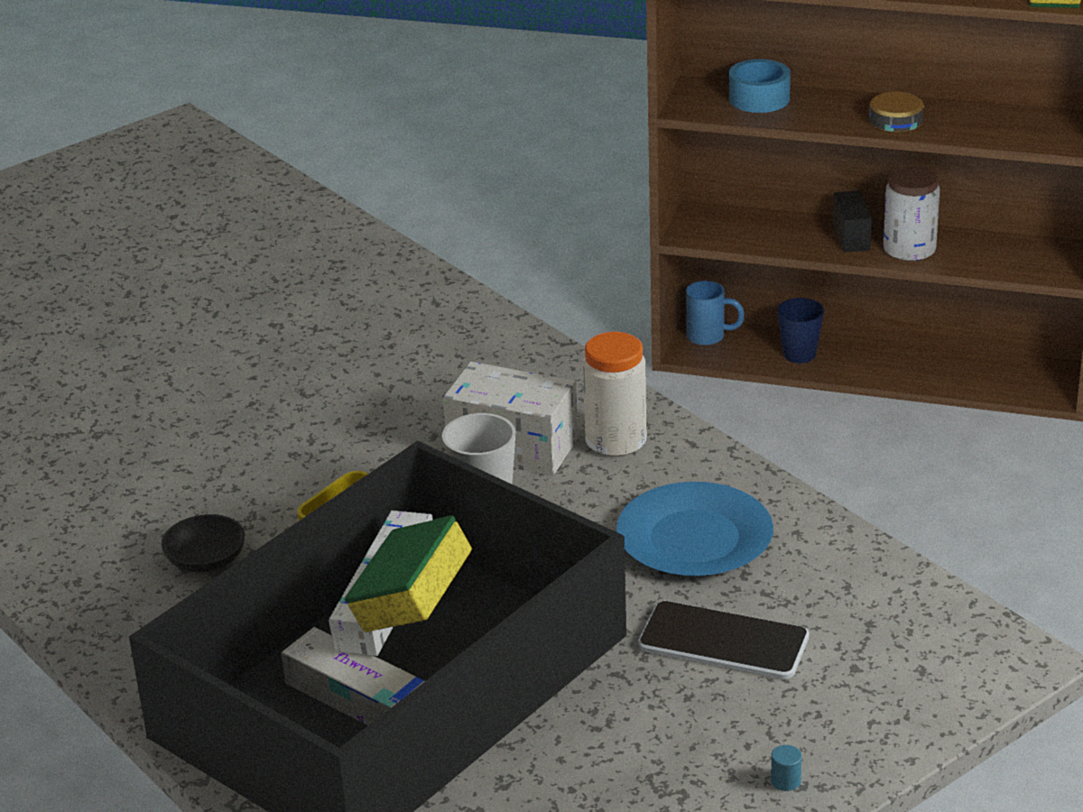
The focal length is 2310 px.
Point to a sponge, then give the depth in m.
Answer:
(408, 574), 2.062 m

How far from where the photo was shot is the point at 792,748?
79.58 inches

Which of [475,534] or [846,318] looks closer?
[475,534]

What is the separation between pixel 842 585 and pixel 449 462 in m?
0.402

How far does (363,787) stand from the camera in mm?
1945

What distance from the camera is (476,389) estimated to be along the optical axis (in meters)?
2.439

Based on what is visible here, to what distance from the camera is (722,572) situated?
225.9cm

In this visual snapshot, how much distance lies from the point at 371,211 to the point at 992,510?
1.475 metres

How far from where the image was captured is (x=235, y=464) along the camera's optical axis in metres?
2.472

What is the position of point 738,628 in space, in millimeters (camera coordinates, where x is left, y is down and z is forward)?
(-188, 212, 2198)

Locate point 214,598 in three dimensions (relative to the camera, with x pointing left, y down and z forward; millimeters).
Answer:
(299, 176, 2108)

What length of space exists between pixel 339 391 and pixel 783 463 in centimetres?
133.7

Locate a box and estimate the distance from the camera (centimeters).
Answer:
(524,407), 240.6 centimeters

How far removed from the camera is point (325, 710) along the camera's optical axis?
2.131 m

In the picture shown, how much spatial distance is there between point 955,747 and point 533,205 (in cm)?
258.4

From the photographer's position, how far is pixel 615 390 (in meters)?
2.402

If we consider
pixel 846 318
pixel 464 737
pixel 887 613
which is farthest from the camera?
pixel 846 318

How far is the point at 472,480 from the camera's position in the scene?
7.350ft

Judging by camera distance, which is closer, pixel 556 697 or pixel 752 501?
pixel 556 697
